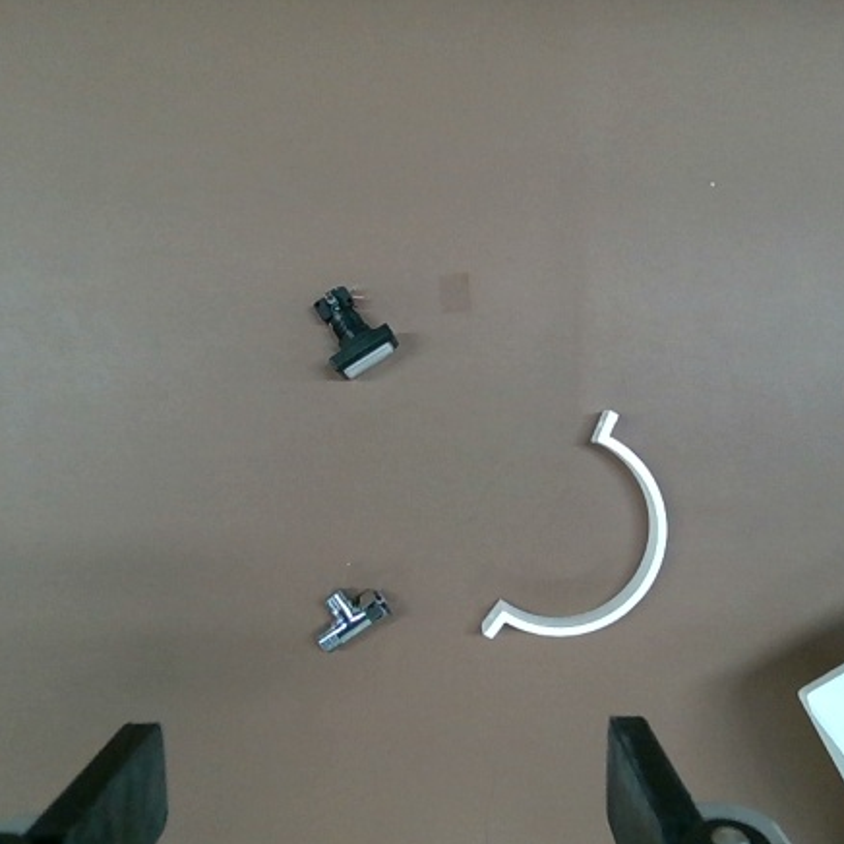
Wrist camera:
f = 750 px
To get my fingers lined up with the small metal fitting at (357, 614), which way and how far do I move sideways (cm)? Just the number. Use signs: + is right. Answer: -5.1
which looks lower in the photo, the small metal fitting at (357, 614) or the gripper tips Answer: the gripper tips
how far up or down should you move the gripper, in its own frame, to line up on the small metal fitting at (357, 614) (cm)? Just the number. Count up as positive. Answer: -9.4
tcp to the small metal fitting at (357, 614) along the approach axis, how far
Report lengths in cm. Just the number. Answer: 39.5
